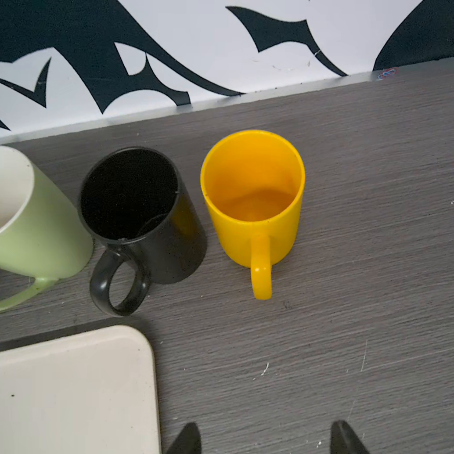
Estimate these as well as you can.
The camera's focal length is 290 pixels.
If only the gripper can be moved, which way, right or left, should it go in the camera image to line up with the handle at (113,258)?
Left.

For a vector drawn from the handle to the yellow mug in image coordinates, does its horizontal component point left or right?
Right.

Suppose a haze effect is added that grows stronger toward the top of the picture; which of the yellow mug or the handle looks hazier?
The yellow mug.

